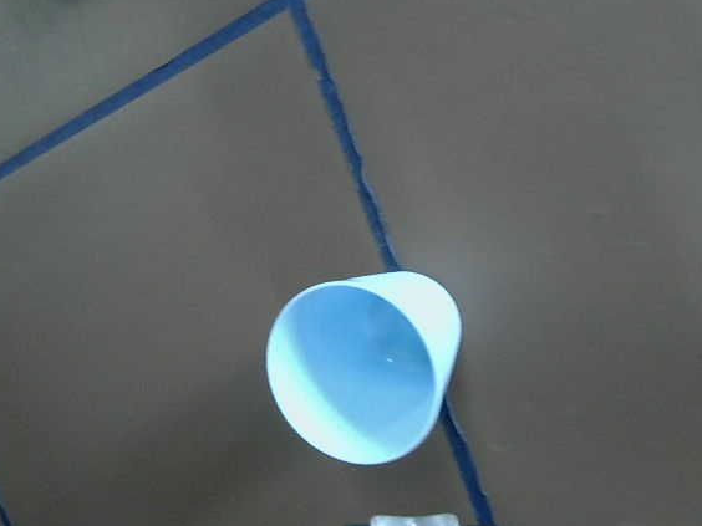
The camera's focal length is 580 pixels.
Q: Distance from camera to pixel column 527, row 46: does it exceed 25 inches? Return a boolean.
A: False
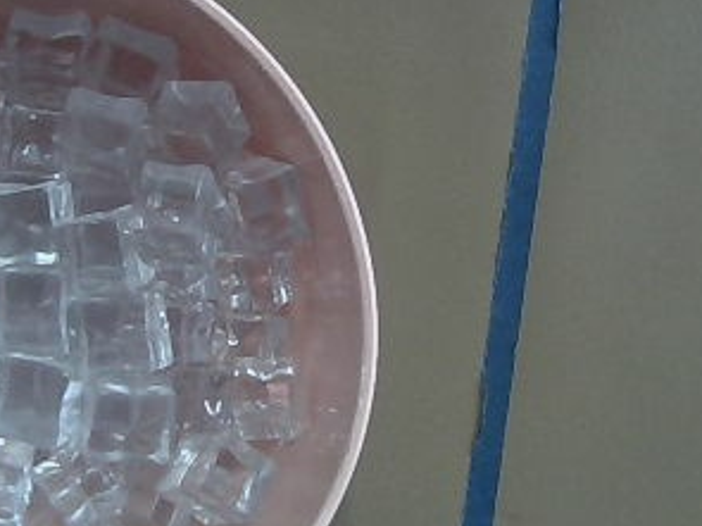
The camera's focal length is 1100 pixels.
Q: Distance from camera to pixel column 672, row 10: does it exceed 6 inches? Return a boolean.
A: True
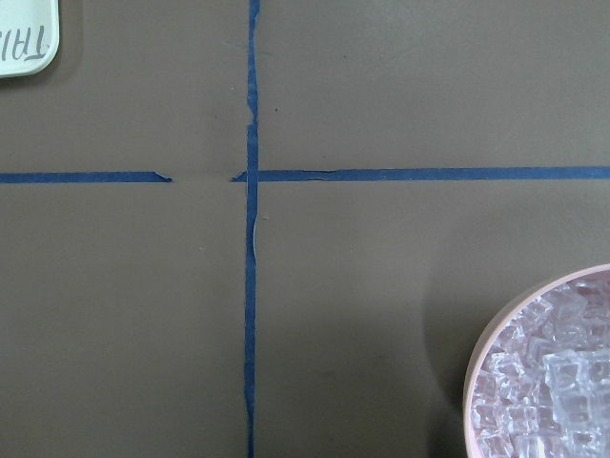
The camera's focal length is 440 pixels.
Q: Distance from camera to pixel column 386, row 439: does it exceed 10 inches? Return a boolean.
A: True
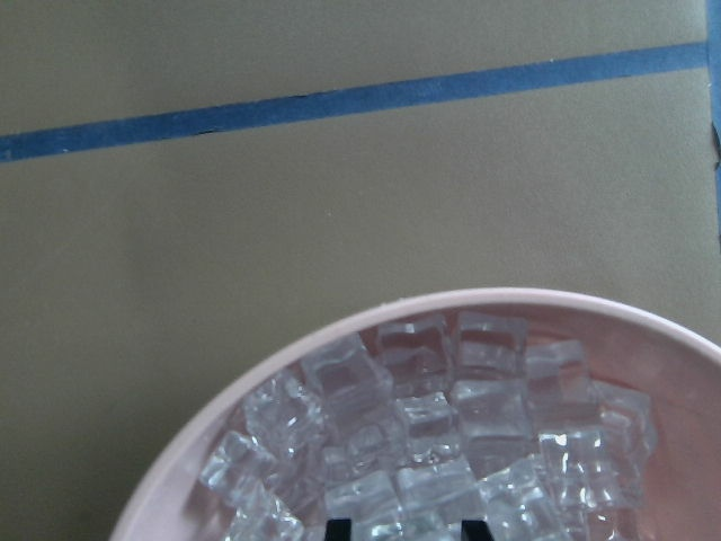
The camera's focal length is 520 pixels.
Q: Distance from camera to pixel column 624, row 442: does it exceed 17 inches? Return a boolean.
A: False
